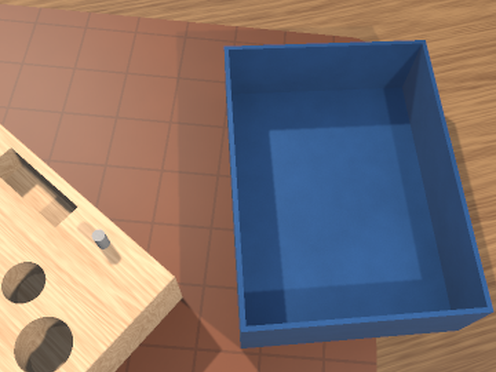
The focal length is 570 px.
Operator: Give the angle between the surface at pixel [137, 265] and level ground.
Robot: around 0 deg
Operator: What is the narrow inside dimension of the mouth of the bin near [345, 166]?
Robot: around 132 mm
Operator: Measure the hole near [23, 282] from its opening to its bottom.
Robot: around 24 mm
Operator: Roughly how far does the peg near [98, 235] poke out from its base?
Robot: around 14 mm
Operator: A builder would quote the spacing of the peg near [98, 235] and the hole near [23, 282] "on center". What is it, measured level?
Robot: around 46 mm
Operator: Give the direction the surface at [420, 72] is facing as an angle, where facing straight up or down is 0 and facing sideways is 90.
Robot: around 90 deg
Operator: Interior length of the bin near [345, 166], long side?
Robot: around 179 mm
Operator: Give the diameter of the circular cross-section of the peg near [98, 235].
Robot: around 7 mm
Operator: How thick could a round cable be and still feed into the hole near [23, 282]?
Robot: around 23 mm
